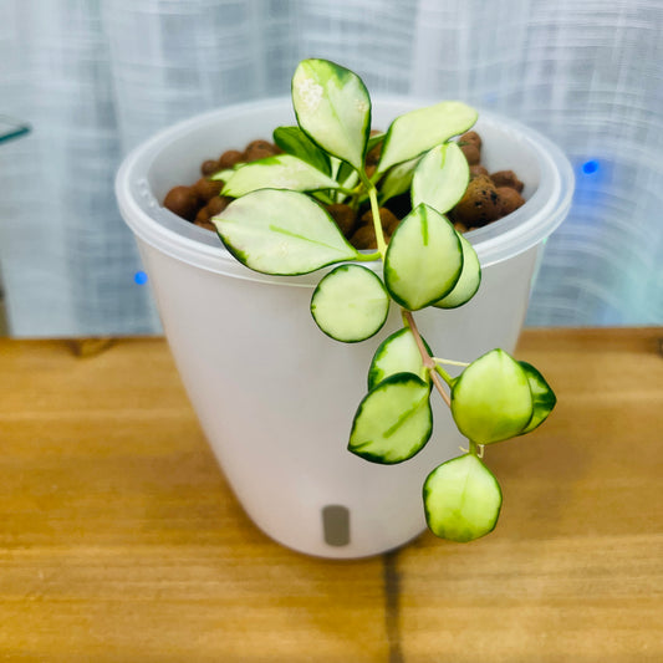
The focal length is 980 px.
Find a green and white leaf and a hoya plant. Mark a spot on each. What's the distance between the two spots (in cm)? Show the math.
Green and white leaf: pixel (282, 233), depth ≈ 23.8 cm
Hoya plant: pixel (399, 280), depth ≈ 22.9 cm
Gap in the image plane ≈ 3.0 cm
Depth gap = 23.8 - 22.9 = 0.9 cm
Straight-line distance = √(gap in the image plane² + depth gap²) = √(3.0² + 0.9²) = 3.1 cm
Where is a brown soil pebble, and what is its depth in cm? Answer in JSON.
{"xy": [478, 203], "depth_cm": 27.2}
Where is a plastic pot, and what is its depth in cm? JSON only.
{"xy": [295, 363], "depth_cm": 25.9}
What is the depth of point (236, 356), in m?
0.264
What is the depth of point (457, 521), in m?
0.223
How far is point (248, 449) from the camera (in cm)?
29.5
